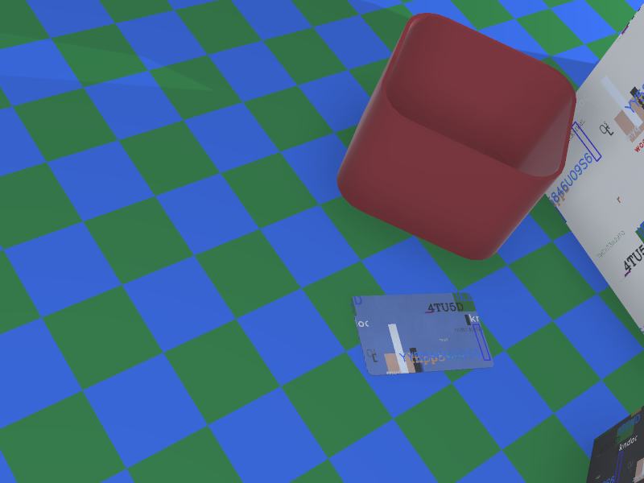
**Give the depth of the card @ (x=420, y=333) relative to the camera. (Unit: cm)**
Around 52.5 cm

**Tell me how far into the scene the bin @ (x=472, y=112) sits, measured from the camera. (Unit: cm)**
Around 61.6 cm

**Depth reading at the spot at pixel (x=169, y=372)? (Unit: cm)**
Around 46.3 cm

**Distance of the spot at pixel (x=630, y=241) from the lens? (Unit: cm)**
Around 57.0 cm

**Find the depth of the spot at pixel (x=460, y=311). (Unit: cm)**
Around 54.3 cm

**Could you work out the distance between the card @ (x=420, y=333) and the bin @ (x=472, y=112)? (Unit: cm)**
Around 18.4 cm

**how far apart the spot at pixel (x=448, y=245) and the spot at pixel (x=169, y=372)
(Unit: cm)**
Around 21.0 cm

